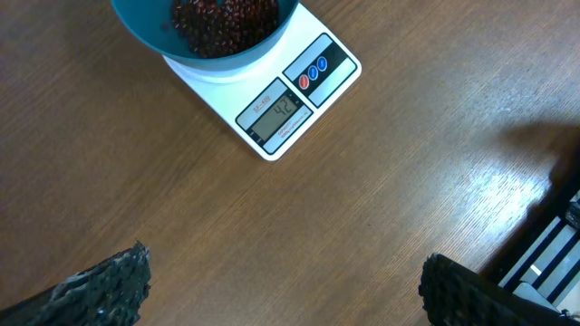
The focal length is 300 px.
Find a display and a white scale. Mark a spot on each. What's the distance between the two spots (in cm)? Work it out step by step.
Display: pixel (283, 109), depth: about 31.9 cm
White scale: pixel (270, 96), depth: about 31.8 cm
Difference in the image plane: about 1.9 cm
Depth difference = 31.9 - 31.8 = 0.1 cm
Straight-line distance = sqrt(difference in the image plane^2 + depth difference^2) = sqrt(1.9^2 + 0.1^2) = 1.9 cm
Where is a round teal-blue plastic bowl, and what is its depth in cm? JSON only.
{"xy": [143, 14], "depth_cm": 27.5}
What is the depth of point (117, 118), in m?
0.333
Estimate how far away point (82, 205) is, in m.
0.322
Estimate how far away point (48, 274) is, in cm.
31.4
